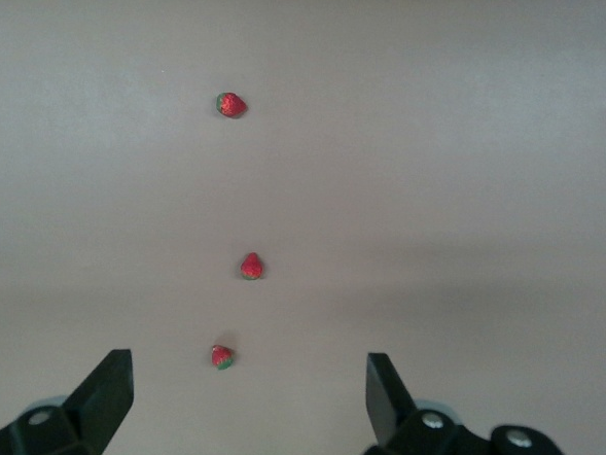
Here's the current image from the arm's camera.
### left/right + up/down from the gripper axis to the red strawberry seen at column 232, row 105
left: 0.050 metres, up: 0.163 metres

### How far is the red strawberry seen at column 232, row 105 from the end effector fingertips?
0.436 metres

